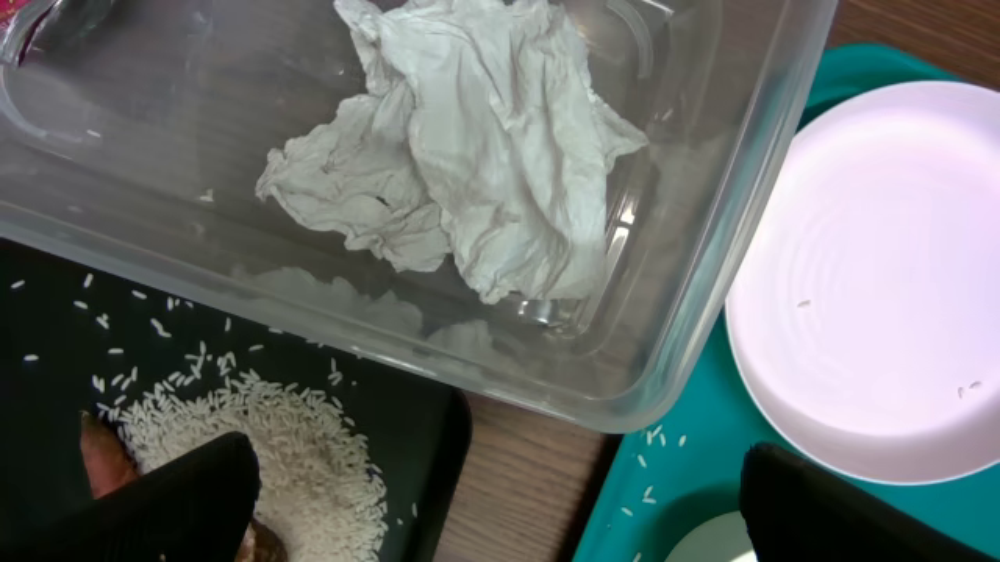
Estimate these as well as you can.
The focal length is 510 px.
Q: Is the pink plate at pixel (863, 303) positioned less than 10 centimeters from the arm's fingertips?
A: no
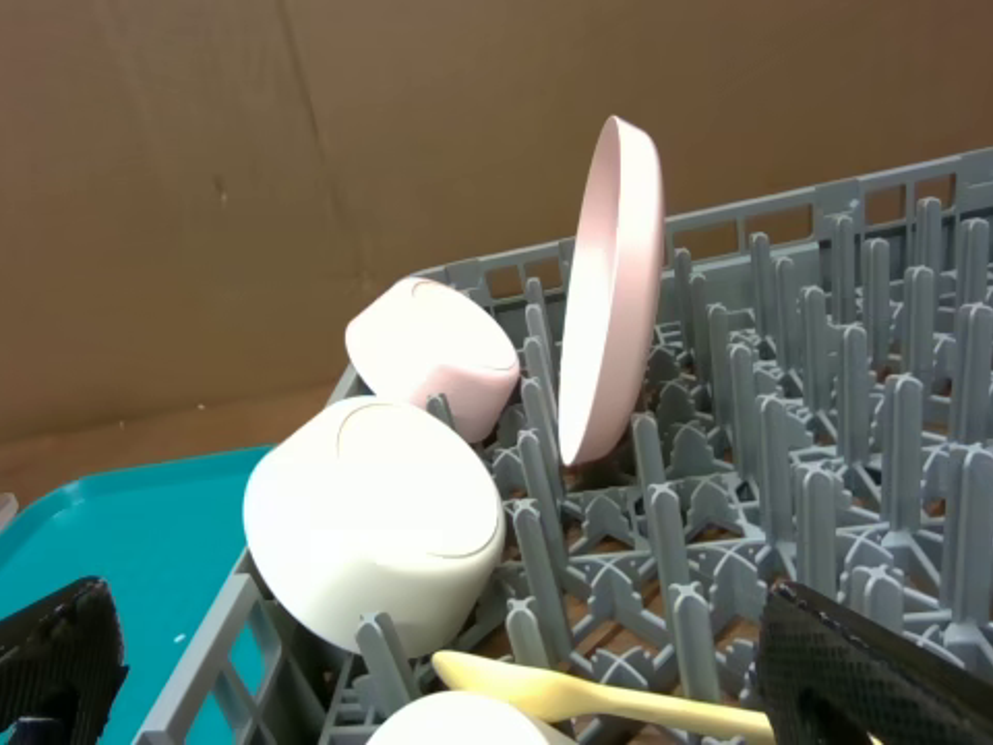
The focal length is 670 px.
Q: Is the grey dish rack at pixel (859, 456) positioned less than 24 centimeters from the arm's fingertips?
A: no
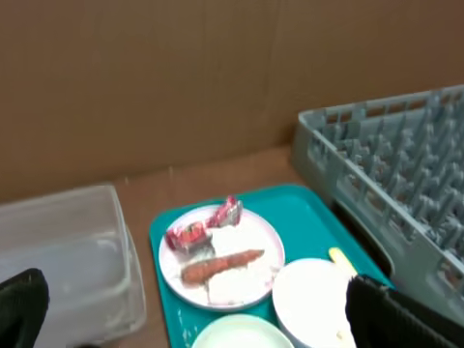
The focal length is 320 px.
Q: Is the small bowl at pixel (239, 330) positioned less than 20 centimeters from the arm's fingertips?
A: no
